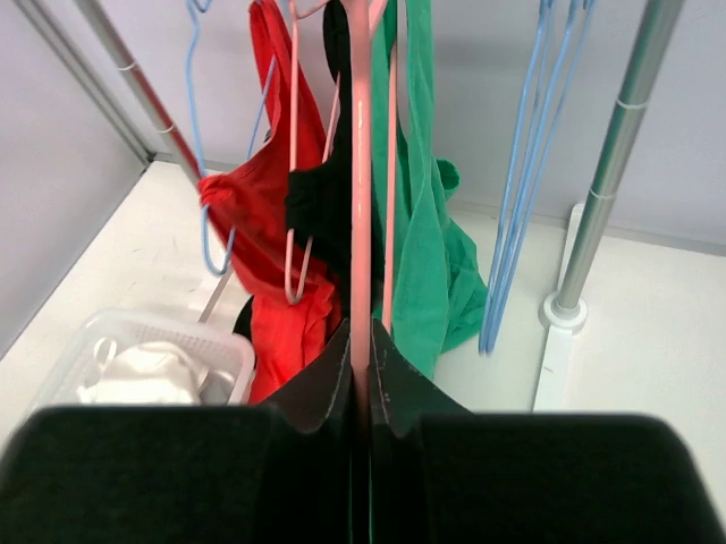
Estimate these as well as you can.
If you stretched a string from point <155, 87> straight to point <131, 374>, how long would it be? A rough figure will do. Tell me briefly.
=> The straight-line distance between point <155, 87> and point <131, 374> is 519 mm.
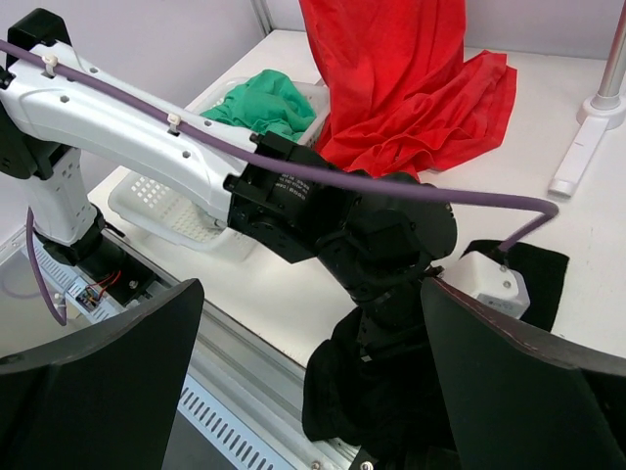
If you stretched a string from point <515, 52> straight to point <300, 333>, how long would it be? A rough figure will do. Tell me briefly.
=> The straight-line distance between point <515, 52> and point <300, 333> is 679 mm.
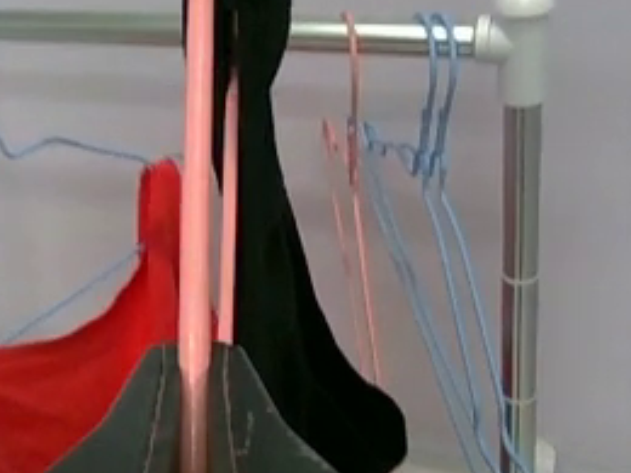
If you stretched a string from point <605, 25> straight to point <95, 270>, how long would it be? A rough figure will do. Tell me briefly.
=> The straight-line distance between point <605, 25> and point <95, 270> is 525 mm.
